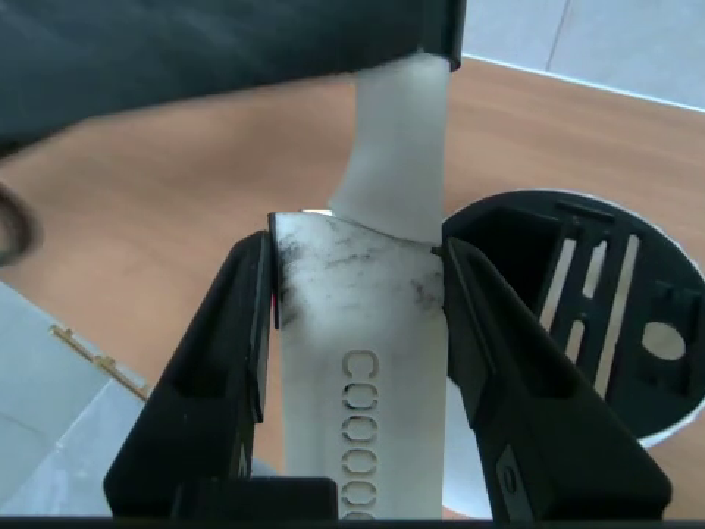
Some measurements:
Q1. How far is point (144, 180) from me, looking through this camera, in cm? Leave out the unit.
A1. 64.0

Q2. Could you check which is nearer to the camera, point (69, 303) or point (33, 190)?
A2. point (69, 303)

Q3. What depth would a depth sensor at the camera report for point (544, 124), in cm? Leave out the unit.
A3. 63.8

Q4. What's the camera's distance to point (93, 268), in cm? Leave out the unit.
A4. 55.0

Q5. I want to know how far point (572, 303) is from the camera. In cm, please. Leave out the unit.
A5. 25.5

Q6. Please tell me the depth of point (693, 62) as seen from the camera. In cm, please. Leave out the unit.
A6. 55.5

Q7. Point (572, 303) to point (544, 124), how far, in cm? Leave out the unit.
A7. 45.5

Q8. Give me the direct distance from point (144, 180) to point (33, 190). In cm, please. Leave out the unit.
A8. 17.1

